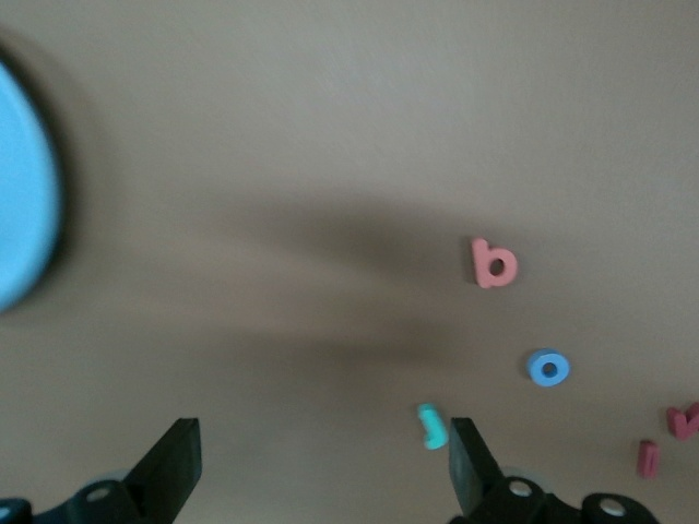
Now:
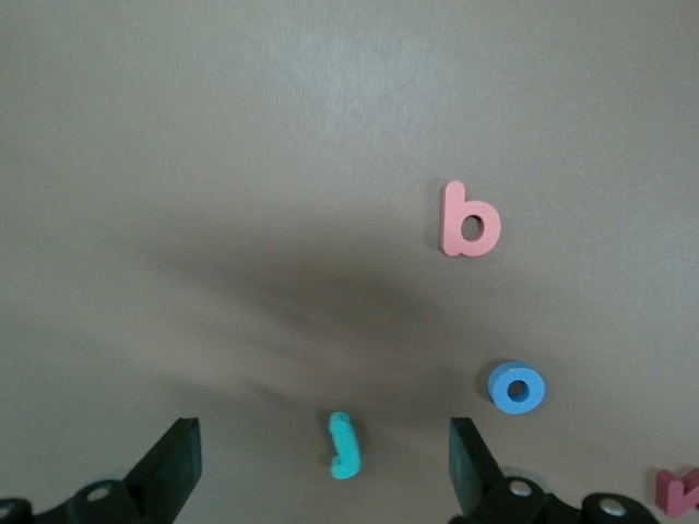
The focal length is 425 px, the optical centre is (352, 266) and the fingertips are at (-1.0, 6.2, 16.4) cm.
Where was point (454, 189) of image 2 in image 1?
[479, 244]
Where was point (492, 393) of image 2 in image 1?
[529, 373]
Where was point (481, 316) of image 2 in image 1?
[514, 323]
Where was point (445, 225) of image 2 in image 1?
[476, 268]
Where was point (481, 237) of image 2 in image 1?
[504, 273]
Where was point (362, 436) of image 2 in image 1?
[443, 417]
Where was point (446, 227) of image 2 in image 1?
[477, 269]
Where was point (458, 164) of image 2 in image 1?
[480, 224]
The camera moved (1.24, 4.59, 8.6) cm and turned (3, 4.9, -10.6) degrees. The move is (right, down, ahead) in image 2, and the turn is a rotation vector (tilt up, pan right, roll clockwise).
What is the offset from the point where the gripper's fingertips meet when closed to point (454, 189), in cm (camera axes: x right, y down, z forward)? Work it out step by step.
In image 1: (479, 244)
Lens distortion: small
Without the rotation = (479, 244) rotated by (-3, -4.9, 10.6) degrees = (440, 286)
Shift in y = 286 - 189 = 97 px
Pixels from centre = 286 - 266 = 20 px
Depth = (focal length × move down - pixels from centre × move ahead) / shift = (425 × 4.59 - 20 × 8.6) / 97 = (1950.75 - 172) / 97 = 1778.75 / 97 = 18.3 cm
Right of the camera = (x - centre x) × depth / focal length = (454 - 352) × 18.3 / 425 = 4.4 cm
Down from the camera = (y - centre y) × depth / focal length = (189 - 266) × 18.3 / 425 = -3.3 cm
From the fingertips = (right, down, depth) - fingertips = (4.4, -3.3, 18.3) - (-1.0, 6.2, 16.4) = (5.4, -9.5, 1.9) cm
Between the fingers? no
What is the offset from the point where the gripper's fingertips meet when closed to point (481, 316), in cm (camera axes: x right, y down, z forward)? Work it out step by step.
In image 1: (514, 323)
Lens distortion: small
Without the rotation = (514, 323) rotated by (-3, -4.9, 10.6) degrees = (460, 369)
Shift in y = 369 - 316 = 53 px
Pixels from centre = 369 - 266 = 103 px
Depth = (focal length × move down - pixels from centre × move ahead) / shift = (425 × 4.59 - 103 × 8.6) / 53 = (1950.75 - 885.8) / 53 = 1064.95 / 53 = 20.1 cm
Right of the camera = (x - centre x) × depth / focal length = (481 - 352) × 20.1 / 425 = 6.1 cm
Down from the camera = (y - centre y) × depth / focal length = (316 - 266) × 20.1 / 425 = 2.4 cm
From the fingertips = (right, down, depth) - fingertips = (6.1, 2.4, 20.1) - (-1.0, 6.2, 16.4) = (7.1, -3.8, 3.7) cm
Between the fingers? no
